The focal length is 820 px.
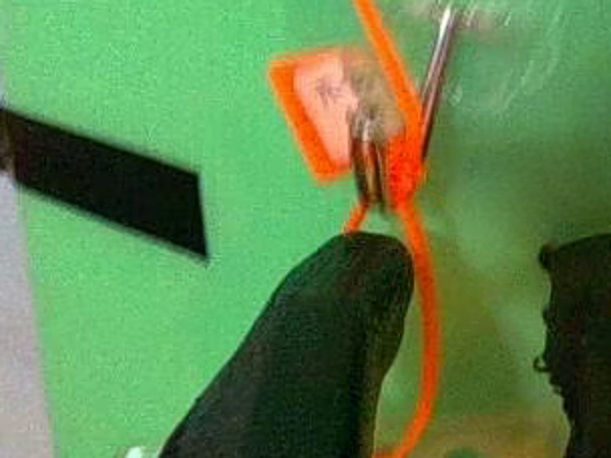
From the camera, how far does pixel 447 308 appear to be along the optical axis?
11.4 centimetres

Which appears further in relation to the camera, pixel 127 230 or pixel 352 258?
pixel 127 230

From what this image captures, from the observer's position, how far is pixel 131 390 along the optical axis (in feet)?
0.56

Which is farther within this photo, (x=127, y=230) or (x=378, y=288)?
(x=127, y=230)

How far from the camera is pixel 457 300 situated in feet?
0.37

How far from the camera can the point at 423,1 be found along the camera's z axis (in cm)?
9.8

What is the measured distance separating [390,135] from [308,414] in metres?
0.05

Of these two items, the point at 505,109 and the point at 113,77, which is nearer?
the point at 505,109

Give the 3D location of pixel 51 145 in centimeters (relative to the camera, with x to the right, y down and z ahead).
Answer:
(-4.6, -1.5, 15.4)

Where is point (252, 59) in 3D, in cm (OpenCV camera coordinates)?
(-0.7, -2.4, 11.6)

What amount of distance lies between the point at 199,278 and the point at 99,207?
0.03m

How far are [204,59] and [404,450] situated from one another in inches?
2.56

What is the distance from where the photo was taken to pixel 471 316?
11.2 centimetres

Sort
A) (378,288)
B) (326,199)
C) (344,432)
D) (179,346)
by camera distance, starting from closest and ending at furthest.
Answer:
(344,432) → (378,288) → (326,199) → (179,346)

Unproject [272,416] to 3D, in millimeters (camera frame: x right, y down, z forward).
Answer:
(-2, 15, 67)

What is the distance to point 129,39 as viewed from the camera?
129 mm

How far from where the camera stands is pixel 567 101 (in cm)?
9.4

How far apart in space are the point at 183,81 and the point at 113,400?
81 mm

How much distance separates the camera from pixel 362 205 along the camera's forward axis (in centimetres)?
11.2

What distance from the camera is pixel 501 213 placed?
10.4 cm

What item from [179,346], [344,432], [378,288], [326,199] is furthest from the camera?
[179,346]

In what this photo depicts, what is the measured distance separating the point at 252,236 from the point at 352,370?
0.06 meters
